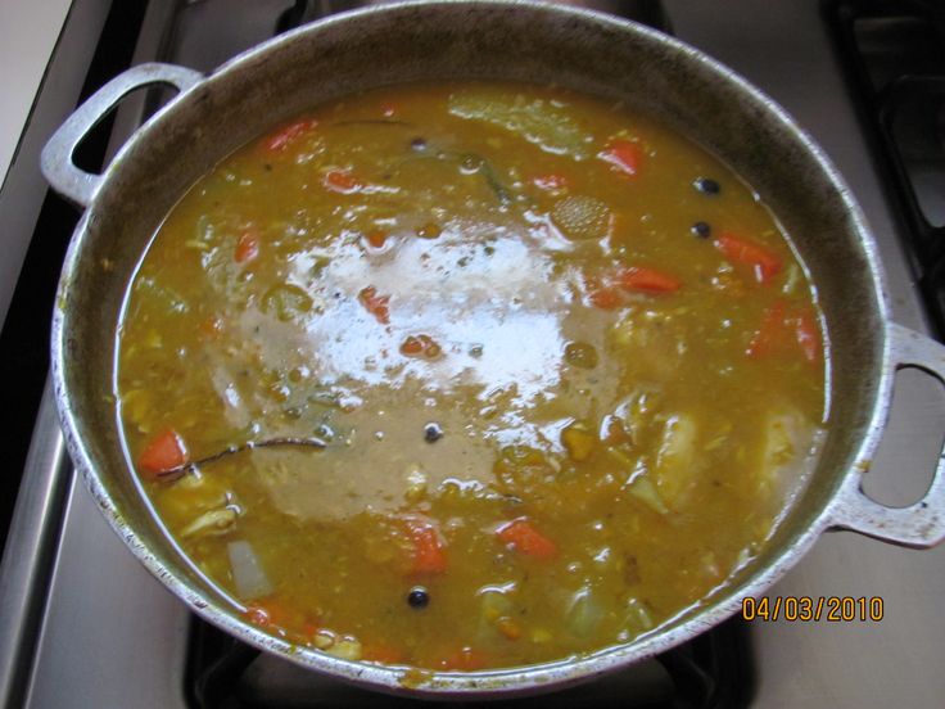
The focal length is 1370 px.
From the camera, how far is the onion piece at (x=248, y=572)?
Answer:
Approximately 50.7cm
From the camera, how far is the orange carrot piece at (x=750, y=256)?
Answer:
Approximately 57.1cm
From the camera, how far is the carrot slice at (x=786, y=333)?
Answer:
Approximately 55.4cm
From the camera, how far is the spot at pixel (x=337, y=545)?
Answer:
Approximately 51.1cm
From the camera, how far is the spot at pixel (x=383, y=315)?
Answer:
Approximately 55.2cm
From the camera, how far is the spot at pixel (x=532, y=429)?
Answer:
Approximately 52.9cm
